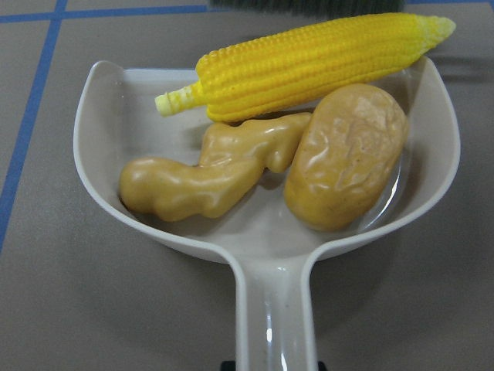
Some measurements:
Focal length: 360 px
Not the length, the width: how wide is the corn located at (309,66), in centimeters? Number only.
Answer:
4.6
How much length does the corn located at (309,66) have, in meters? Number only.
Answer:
0.208
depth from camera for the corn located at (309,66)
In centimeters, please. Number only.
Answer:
22.0
